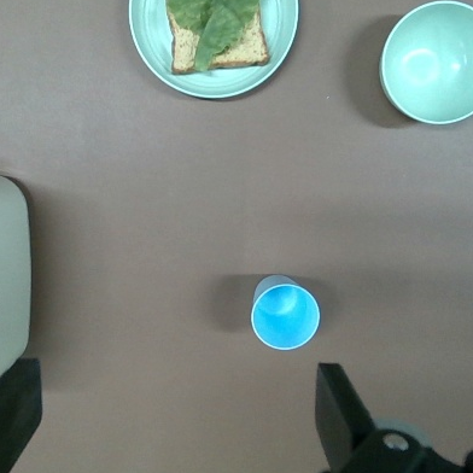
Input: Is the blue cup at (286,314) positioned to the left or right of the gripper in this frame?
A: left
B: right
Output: B
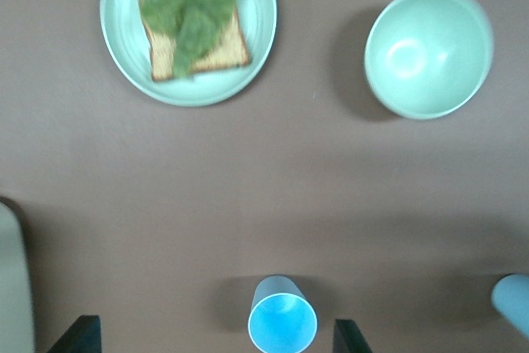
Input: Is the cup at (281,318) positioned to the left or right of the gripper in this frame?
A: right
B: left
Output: A
